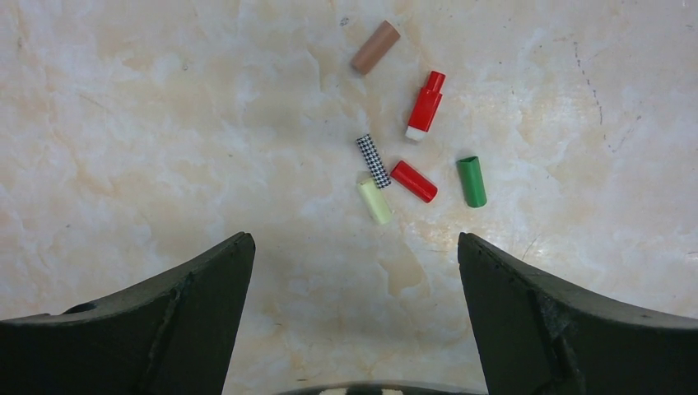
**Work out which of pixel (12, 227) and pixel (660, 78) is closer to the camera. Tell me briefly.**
Pretty sure it's pixel (660, 78).

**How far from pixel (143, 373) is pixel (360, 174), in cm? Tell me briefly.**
Close to 17.8 cm.

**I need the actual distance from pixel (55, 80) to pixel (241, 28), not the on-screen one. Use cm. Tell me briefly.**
About 14.7 cm.

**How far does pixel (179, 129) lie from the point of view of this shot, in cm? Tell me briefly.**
I'd estimate 24.6 cm.

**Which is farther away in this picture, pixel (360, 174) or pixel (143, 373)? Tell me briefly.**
Pixel (360, 174) is more distant.

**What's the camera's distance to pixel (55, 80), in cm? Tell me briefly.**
Close to 25.0 cm.

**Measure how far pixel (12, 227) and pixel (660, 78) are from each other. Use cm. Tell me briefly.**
About 47.6 cm, straight-line.

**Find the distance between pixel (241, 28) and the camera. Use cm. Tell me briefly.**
About 21.9 cm from the camera.

